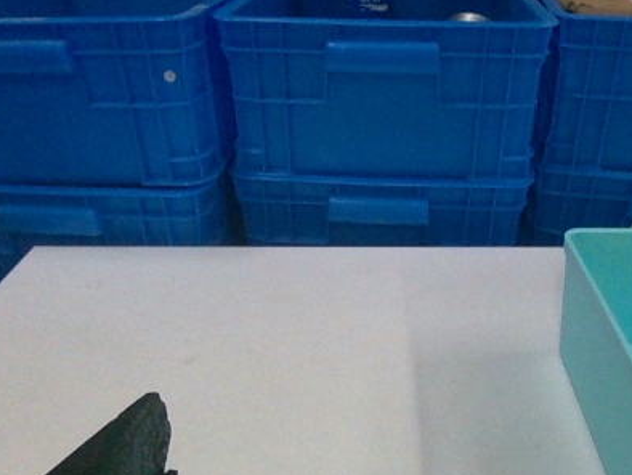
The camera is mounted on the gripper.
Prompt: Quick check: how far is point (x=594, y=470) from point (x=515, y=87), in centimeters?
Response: Approximately 36.0cm.

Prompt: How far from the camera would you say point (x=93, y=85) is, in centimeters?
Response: Approximately 60.4cm.

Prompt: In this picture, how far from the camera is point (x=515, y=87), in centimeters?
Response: Approximately 59.9cm.

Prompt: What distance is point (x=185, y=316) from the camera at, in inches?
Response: Approximately 21.8in.

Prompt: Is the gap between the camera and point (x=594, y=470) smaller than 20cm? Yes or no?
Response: No.

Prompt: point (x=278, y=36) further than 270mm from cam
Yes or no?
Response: Yes.

